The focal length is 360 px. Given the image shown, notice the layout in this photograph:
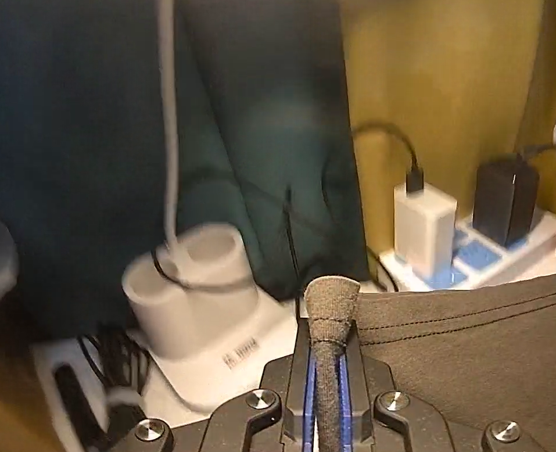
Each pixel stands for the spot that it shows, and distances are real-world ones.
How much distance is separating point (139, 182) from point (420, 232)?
0.617 feet

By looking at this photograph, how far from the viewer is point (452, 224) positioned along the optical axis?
0.741ft

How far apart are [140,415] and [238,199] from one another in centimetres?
15.8

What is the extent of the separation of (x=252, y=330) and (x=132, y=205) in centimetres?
12.0

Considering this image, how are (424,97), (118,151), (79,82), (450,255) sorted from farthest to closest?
(450,255), (424,97), (118,151), (79,82)

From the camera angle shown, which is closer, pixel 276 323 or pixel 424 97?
pixel 424 97

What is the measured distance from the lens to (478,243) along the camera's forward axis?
26.3 cm

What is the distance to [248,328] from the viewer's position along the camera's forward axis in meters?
0.251

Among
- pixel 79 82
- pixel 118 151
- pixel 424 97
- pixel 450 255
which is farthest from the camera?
pixel 450 255

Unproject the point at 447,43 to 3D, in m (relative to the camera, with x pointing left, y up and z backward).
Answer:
(-0.104, 0.119, -0.188)

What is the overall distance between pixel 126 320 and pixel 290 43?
9.08 inches

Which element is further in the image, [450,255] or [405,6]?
[450,255]

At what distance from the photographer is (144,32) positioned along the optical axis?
151 millimetres

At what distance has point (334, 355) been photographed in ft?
0.338

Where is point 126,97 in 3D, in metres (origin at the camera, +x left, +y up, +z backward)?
(0.083, 0.069, -0.171)

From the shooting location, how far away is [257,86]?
19.8cm

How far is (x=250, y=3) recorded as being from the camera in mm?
167

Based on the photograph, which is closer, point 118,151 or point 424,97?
point 118,151

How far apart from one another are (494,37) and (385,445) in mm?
243

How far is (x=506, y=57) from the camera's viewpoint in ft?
0.627

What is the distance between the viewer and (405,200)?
0.238 meters

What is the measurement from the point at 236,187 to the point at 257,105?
5.7cm

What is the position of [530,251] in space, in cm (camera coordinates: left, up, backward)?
(-21.1, -2.1, -24.6)
